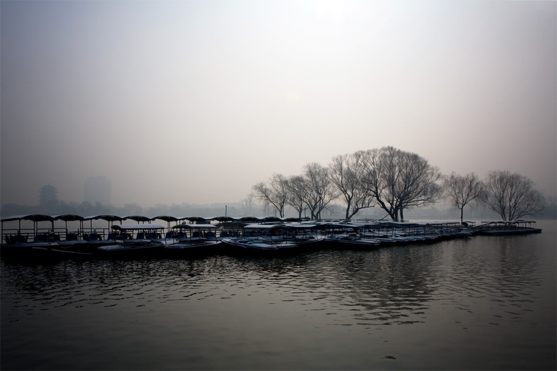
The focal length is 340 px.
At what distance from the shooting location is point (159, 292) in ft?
67.7

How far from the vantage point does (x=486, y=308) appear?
16.9 metres

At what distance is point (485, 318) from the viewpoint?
15.4 m

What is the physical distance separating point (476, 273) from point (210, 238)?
3047cm

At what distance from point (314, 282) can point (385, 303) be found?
6.35 m

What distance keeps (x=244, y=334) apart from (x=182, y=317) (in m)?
3.66

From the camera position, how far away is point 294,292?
2033 cm

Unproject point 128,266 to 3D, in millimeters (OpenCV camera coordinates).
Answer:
(-13153, 7133, 29844)

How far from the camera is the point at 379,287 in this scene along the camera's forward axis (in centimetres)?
2153

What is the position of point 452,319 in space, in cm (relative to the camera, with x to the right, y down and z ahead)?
(776, 599, 1523)

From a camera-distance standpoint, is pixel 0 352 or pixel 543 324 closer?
pixel 0 352

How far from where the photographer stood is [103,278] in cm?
2489

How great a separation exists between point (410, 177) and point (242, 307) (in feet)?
222

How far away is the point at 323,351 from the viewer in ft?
39.3

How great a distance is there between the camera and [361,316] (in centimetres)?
1559

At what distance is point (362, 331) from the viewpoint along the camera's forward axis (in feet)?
45.2

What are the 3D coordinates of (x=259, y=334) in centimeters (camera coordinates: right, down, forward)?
(-75, 597, 1361)

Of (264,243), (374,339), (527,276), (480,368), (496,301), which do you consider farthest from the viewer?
(264,243)

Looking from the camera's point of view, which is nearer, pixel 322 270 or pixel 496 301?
pixel 496 301

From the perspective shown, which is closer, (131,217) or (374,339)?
(374,339)

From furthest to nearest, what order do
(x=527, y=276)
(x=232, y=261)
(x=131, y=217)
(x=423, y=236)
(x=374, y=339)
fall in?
(x=423, y=236) > (x=131, y=217) > (x=232, y=261) > (x=527, y=276) > (x=374, y=339)

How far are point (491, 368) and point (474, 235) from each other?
71.9 metres

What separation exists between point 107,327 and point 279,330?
730 centimetres
